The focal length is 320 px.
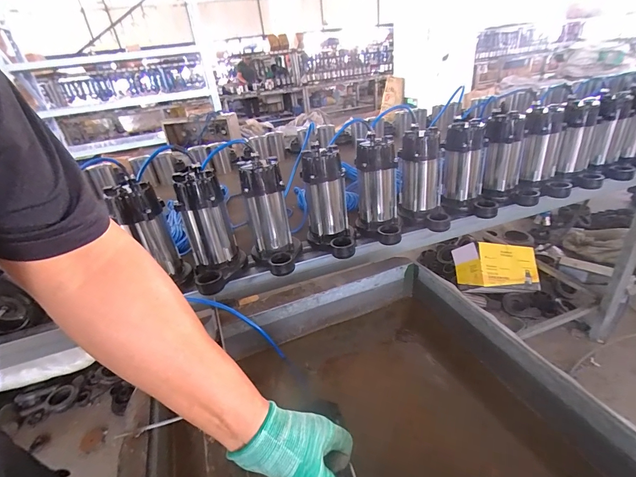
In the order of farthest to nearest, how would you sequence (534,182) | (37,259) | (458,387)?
(534,182)
(458,387)
(37,259)

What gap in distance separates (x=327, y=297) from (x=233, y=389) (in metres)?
0.360

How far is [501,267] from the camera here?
4.883 feet

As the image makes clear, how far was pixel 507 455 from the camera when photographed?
1.691 ft

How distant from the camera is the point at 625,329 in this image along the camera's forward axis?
1.326 meters

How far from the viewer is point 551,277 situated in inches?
62.48

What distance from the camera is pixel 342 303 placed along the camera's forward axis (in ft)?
2.274

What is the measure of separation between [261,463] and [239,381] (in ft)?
0.266

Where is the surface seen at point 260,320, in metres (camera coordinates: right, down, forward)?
(-0.113, 0.161, 0.623)

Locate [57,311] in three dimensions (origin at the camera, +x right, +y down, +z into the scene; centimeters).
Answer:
(-24.2, 6.8, 29.5)

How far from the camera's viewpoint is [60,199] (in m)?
0.259

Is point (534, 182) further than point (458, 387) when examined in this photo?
Yes

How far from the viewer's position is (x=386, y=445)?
56.2 centimetres

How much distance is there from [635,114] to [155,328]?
1.294 m

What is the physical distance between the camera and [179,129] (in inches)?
99.05

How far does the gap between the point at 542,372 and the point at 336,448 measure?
1.073ft

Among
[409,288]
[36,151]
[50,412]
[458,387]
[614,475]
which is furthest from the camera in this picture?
[50,412]

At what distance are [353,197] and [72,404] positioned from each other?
1.463 metres

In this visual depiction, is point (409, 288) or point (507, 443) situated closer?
point (507, 443)

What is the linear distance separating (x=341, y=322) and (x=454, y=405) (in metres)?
0.267

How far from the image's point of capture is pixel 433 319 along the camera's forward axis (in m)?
0.732

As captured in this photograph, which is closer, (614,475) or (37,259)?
(37,259)

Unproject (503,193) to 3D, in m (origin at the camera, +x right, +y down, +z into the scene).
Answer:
(0.509, -0.123, 0.874)
